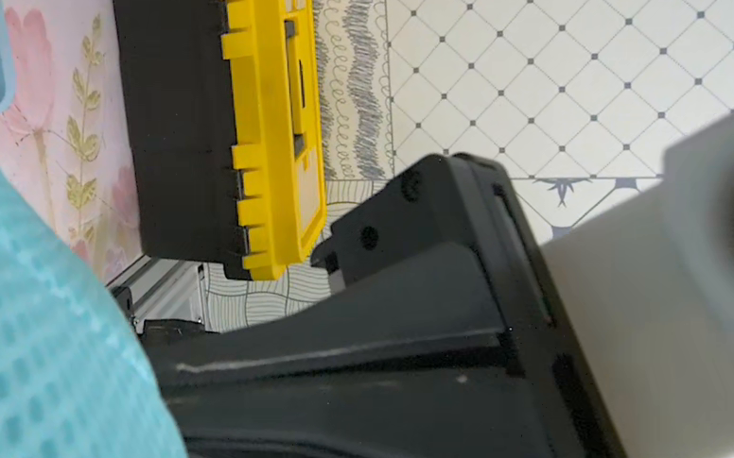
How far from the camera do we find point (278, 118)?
2.011ft

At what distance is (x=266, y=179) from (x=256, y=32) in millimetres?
134

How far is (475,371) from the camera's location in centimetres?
14.4

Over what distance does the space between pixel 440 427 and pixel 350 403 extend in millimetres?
18

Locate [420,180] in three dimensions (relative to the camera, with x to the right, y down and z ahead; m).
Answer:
(0.012, -0.012, 0.171)

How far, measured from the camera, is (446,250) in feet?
0.509

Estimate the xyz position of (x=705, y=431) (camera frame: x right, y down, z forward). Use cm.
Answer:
(5.7, 3.3, 14.2)

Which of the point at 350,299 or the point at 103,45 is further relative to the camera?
the point at 103,45

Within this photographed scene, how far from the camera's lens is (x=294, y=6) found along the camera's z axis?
64.2 centimetres

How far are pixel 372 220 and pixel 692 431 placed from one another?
0.246ft

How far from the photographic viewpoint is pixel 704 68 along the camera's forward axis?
0.707m

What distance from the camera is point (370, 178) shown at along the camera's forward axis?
787 millimetres

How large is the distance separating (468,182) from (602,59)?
23.60 inches

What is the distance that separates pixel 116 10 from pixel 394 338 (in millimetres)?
578

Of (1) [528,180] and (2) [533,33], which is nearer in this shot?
(2) [533,33]

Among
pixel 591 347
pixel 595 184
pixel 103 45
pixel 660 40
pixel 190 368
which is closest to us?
pixel 190 368

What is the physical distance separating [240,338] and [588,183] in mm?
678

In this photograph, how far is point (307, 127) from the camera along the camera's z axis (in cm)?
69.7

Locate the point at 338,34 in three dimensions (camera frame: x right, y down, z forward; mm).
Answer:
(-36, -212, 742)

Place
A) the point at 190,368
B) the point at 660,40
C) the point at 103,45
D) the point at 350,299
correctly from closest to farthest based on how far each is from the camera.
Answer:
the point at 190,368 → the point at 350,299 → the point at 103,45 → the point at 660,40

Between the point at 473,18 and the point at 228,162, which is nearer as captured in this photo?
the point at 228,162

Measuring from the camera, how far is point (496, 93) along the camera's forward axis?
739mm

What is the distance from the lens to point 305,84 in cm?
68.6
